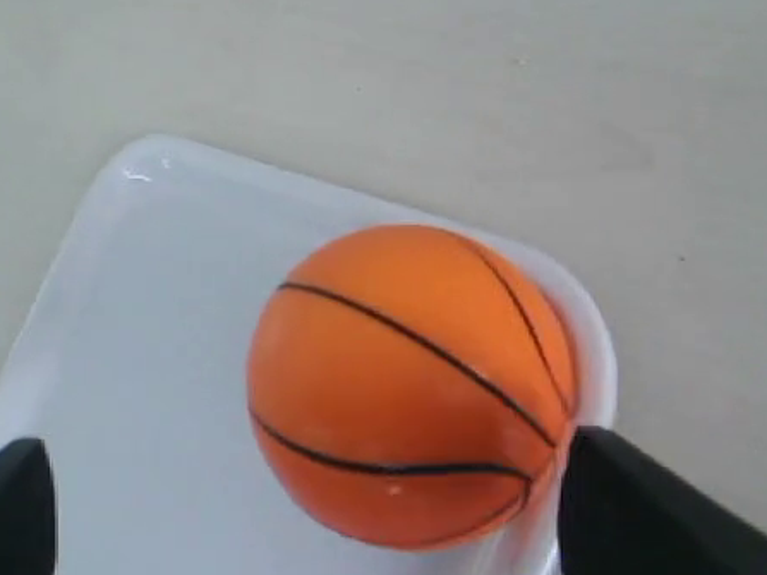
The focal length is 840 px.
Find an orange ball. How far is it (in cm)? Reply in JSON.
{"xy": [412, 385], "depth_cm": 13.1}
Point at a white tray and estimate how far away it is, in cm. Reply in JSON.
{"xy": [158, 459], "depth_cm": 23.8}
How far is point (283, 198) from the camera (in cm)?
24.7
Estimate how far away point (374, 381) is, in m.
0.133
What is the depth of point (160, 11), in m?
0.336
